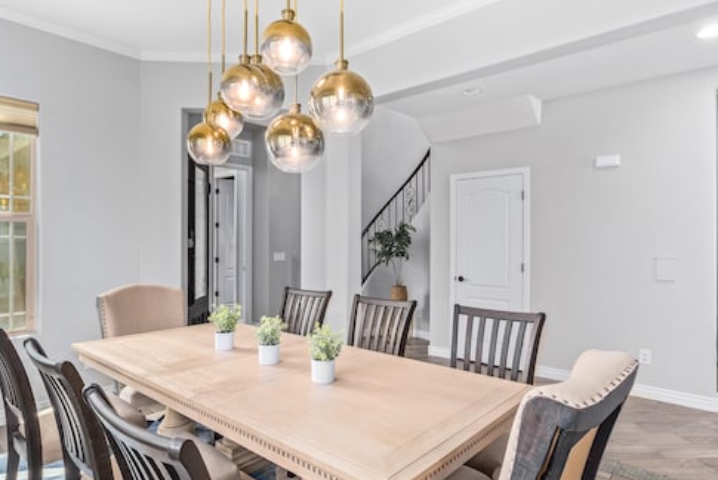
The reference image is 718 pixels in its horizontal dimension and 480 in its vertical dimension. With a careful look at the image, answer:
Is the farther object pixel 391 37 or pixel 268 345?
pixel 391 37

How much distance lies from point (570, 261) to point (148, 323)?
3.55m

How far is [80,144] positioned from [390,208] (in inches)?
181

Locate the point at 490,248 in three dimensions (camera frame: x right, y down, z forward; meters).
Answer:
(1.33, 0.08, 4.77)

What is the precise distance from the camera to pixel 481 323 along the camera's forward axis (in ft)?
7.53

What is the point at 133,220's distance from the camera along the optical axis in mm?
3833

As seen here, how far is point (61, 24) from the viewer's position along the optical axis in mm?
3338

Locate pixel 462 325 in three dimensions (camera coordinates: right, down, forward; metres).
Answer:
(1.15, 0.94, 5.22)

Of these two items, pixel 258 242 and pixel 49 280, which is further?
pixel 258 242

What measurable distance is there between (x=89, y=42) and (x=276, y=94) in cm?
246

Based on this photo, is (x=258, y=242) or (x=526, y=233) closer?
(x=526, y=233)

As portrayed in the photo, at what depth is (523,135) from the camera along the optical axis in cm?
454

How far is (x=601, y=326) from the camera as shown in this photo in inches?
162

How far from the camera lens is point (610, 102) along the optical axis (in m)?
4.05

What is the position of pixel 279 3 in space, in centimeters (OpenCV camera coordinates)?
(-54, -160, 309)

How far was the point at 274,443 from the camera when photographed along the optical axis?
1.30 metres

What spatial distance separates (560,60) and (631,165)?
49.5 inches

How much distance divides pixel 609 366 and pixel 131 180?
148 inches

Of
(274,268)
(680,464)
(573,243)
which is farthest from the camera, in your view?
(274,268)

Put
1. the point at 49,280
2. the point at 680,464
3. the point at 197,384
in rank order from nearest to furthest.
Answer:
the point at 197,384, the point at 680,464, the point at 49,280

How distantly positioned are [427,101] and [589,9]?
5.47 feet

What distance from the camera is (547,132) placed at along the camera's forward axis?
4.39 metres

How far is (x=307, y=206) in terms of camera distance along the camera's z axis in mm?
4262
